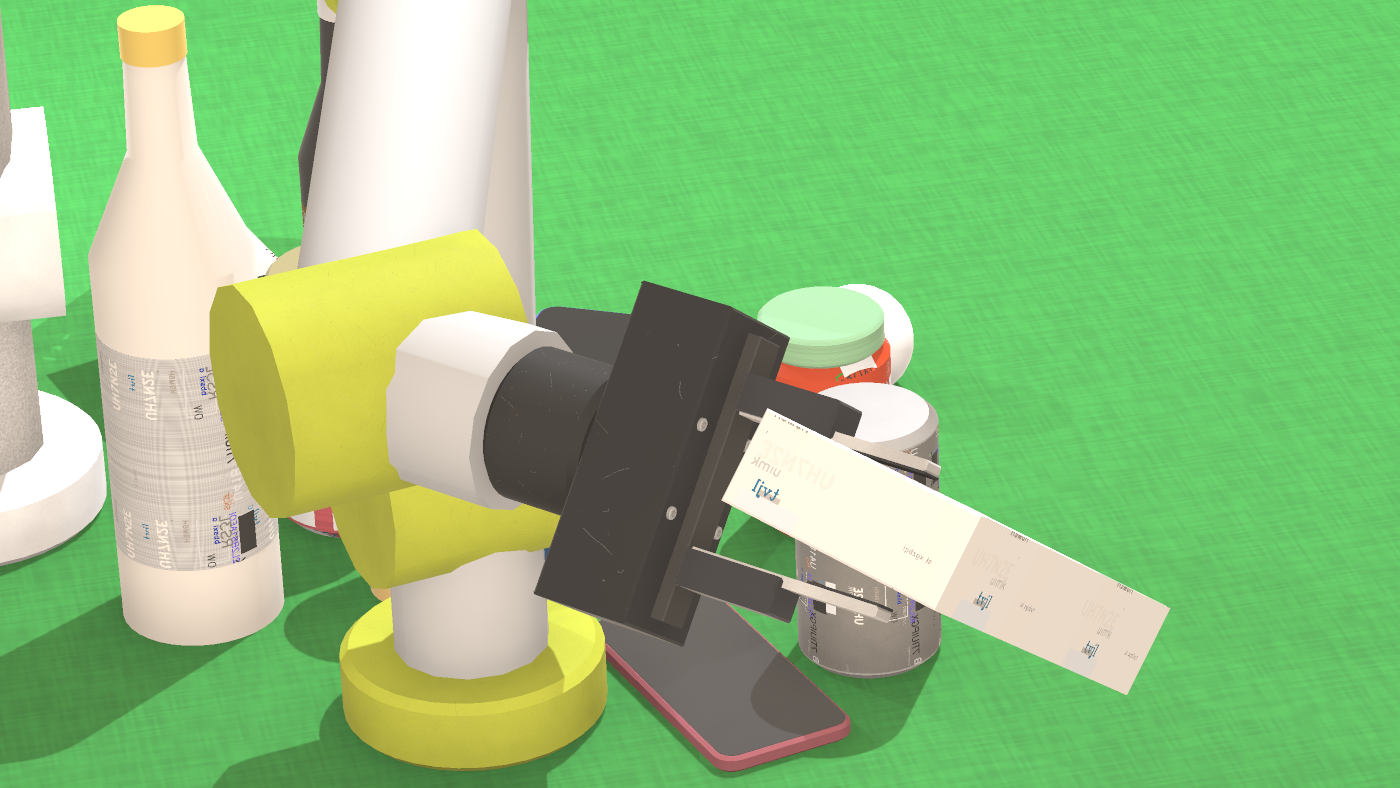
Work out which of the phone @ [727, 689] and the box @ [944, 553] is closer to the camera.
(1) the box
(2) the phone
1
What distance separates point [71, 286] from the camera?
(1) 33.8 feet
(2) 17.5 feet
(3) 9.0 feet
(4) 65.5 feet
3
Would you say the bottle @ [161, 366] lies more than 3 feet from where the camera is?
(1) Yes
(2) No
1
What's the z-distance of point [100, 449] from the camera?
(1) 8.3 feet
(2) 20.7 feet
(3) 13.1 feet
(4) 5.2 feet
1
What distance separates point [433, 758] from the camera?
(1) 18.2 feet
(2) 28.3 feet
(3) 7.6 feet
(4) 11.7 feet
3
Tell me the distance between the camera and point [377, 2].
(1) 12.7 feet
(2) 6.8 feet
2
